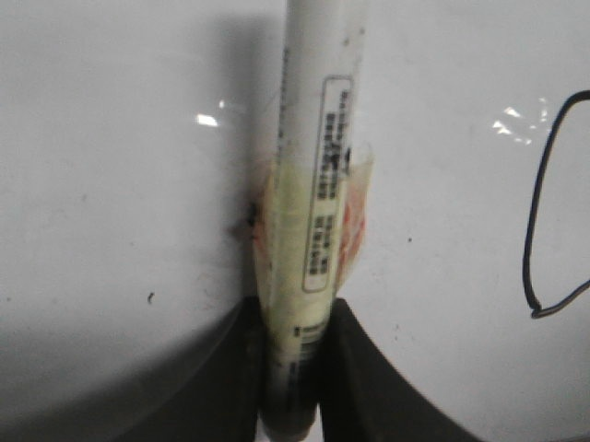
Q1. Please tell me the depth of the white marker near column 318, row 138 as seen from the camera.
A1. 7.5 cm

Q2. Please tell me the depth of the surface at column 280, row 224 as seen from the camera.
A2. 8.3 cm

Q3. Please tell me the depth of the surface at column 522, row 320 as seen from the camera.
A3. 14.9 cm

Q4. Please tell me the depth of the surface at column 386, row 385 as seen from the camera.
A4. 7.6 cm

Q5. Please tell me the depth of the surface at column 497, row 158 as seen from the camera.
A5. 13.0 cm

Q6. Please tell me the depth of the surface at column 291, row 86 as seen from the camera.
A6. 7.4 cm

